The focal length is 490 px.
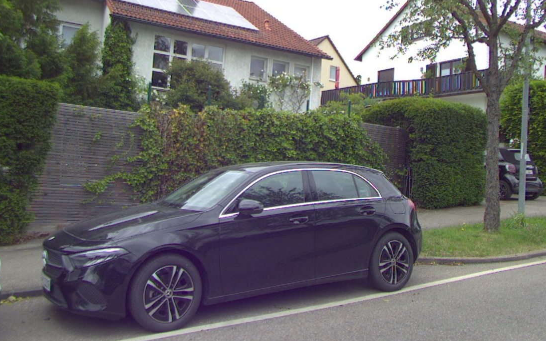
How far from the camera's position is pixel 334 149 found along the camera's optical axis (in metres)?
11.5

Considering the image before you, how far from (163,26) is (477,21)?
36.8 feet

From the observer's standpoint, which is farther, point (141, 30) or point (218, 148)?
point (141, 30)

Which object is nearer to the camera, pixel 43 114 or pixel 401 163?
pixel 43 114

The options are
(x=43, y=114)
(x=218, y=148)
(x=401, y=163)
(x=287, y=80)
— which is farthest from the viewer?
(x=287, y=80)

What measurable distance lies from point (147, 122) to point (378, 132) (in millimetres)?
6263

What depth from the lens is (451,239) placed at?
8227 millimetres

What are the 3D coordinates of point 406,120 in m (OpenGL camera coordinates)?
(3.48, 1.29, -13.18)

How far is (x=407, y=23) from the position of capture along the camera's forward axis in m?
8.83

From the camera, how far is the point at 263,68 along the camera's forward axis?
19.3 m

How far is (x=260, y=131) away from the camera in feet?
34.8

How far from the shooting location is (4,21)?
1198 centimetres

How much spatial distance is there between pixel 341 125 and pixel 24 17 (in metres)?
9.29

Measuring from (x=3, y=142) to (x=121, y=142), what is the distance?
216 centimetres

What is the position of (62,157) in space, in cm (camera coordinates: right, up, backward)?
(-370, 22, -836)

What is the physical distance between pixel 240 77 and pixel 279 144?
8.58 meters

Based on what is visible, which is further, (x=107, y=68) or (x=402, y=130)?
(x=107, y=68)

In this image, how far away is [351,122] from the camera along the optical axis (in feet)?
38.6

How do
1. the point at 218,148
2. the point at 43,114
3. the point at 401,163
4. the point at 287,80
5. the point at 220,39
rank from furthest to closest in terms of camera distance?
the point at 287,80 → the point at 220,39 → the point at 401,163 → the point at 218,148 → the point at 43,114

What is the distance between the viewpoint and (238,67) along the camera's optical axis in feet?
61.2

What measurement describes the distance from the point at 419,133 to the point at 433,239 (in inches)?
199

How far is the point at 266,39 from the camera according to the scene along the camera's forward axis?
18.8 m

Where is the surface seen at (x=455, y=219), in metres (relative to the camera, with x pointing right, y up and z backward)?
(3.60, -0.92, -10.10)
